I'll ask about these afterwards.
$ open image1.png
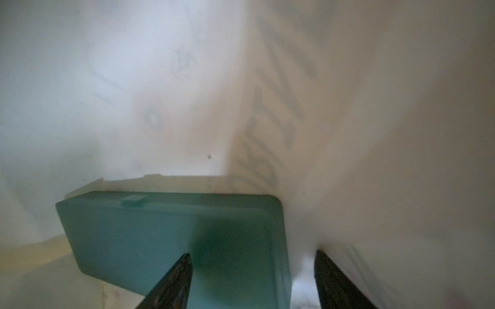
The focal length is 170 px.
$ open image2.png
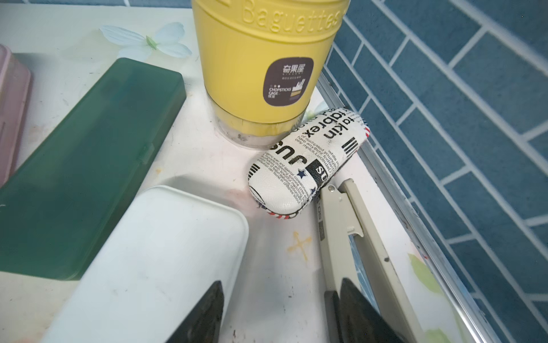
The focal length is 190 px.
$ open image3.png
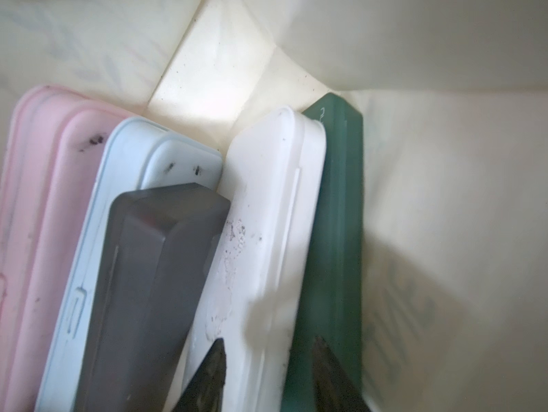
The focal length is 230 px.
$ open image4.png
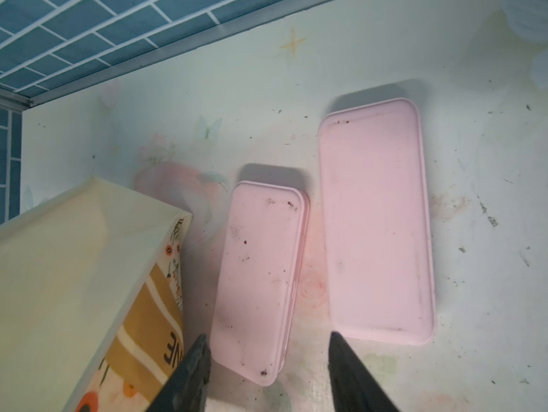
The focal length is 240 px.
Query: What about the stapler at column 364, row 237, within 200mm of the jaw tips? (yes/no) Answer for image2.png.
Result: yes
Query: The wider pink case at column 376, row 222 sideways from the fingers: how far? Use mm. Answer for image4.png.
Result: right: 102mm
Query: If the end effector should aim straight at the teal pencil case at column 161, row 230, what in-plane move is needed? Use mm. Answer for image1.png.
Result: left: 50mm; up: 12mm
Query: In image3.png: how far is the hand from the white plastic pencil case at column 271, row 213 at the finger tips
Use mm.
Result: 55mm
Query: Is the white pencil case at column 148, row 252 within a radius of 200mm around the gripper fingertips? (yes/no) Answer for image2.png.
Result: yes
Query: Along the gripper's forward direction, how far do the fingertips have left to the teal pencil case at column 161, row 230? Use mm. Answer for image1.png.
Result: 7mm
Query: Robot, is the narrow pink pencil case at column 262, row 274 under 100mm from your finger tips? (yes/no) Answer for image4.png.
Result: no
